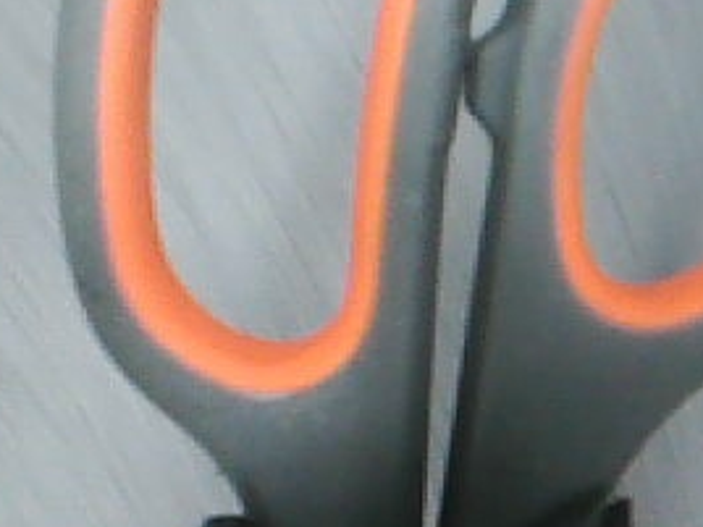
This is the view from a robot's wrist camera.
the surface at (392, 475) z distance from camera:
105mm
the surface at (229, 294) camera range:
281mm
camera distance difference the surface at (295, 331) vs the surface at (507, 85):
178mm
distance camera to the surface at (121, 74):
97mm
